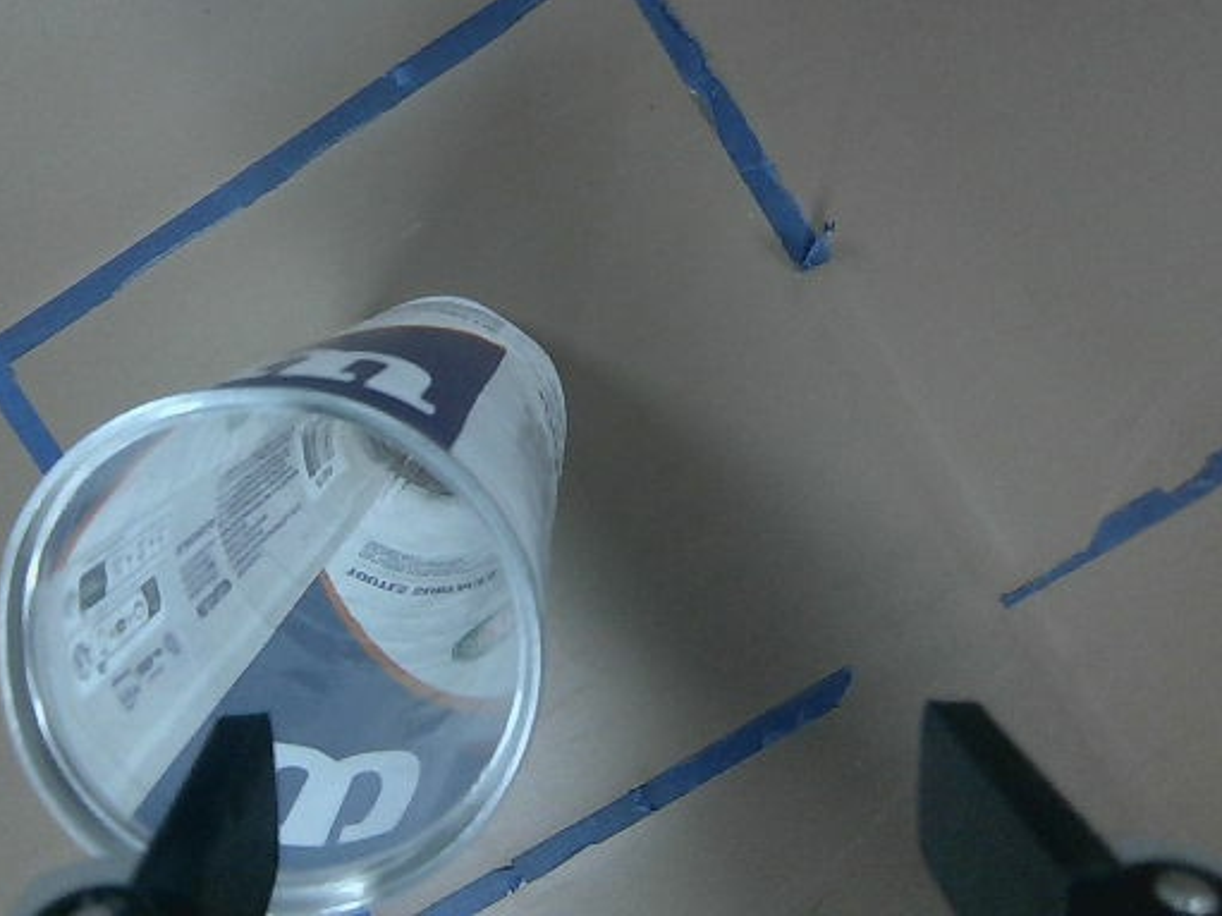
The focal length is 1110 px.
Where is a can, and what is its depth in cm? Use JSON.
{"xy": [302, 544], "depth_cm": 26.1}
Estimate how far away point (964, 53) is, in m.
0.33
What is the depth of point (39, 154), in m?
0.36
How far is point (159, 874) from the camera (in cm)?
11.1
